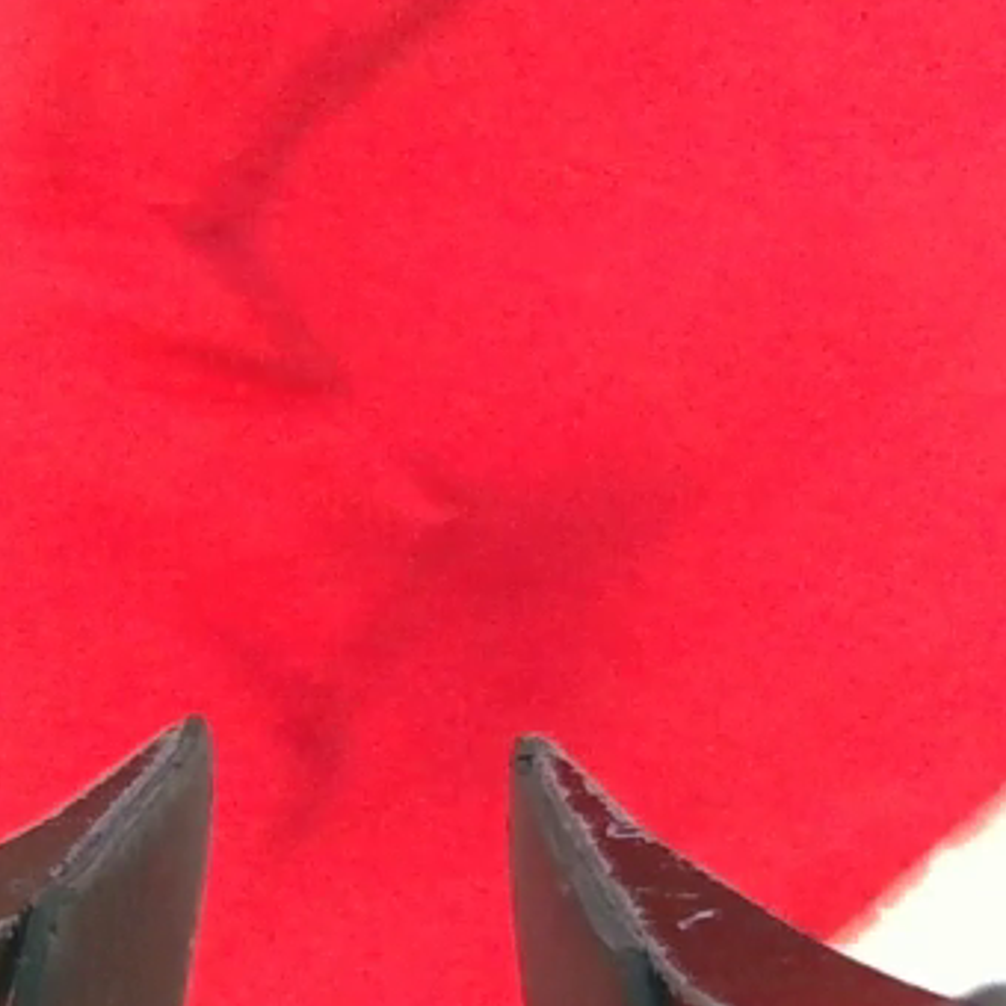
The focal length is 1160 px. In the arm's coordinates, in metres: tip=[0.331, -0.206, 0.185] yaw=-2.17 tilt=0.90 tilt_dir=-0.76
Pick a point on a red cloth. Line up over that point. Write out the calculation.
Red cloth: pixel (726, 347)
Going straight down, the gripper lands at: (267, 687)
Error right in the image ≈ 0.130 m
Error up in the image ≈ 0.097 m
Image right, in the arm's axes = (cos(yaw), sin(yaw)) = (cos(-2.17), sin(-2.17)) = (-0.564, -0.826)
Image up, in the arm's axes = (-sin(yaw), cos(yaw)) = (0.826, -0.564)
Move = error right × image right + error up × image up = 0.130 × (-0.564, -0.826) + 0.097 × (0.826, -0.564) = (0.007, -0.162) m
Goal = tip + move = (0.331, -0.206) + (0.007, -0.162) = (0.338, -0.368) m
Length of the move = √(0.007² + (-0.162)²) = 0.162 m
Lined up to begin with (within 0.02 m)? 0.162 ≥ 0.02, so no
